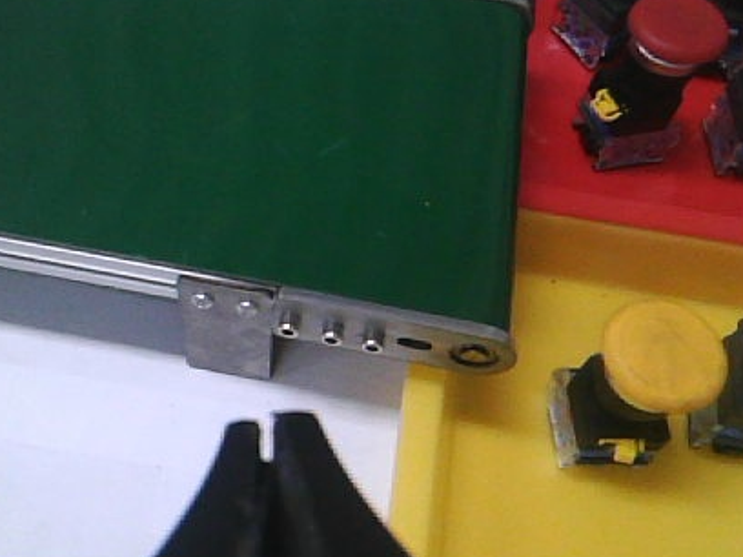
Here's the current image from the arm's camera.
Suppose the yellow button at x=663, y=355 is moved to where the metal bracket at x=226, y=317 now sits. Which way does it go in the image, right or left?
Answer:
left
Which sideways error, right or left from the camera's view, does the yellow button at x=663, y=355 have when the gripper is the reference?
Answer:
right
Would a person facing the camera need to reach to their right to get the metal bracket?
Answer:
yes
